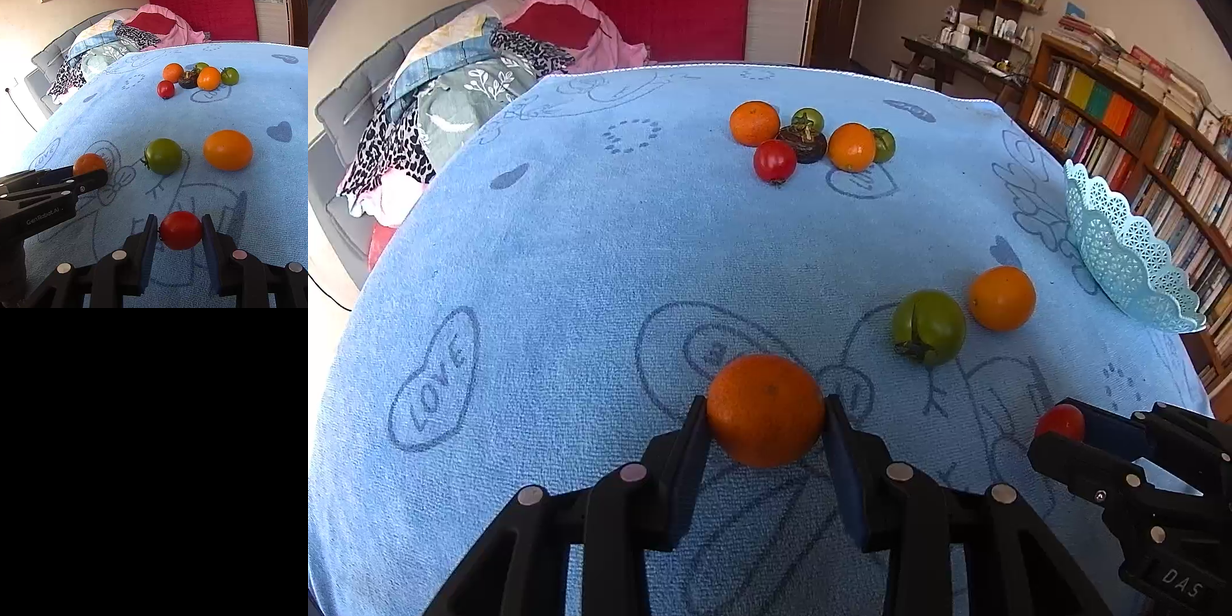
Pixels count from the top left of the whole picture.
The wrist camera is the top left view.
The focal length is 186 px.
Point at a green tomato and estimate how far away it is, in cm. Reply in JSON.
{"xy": [163, 156], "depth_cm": 16.8}
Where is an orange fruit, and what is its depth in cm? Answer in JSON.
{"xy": [227, 150], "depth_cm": 15.1}
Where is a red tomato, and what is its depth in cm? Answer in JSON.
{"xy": [180, 230], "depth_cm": 10.9}
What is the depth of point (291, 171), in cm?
15.2
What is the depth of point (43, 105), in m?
1.310
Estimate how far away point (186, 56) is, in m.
0.394
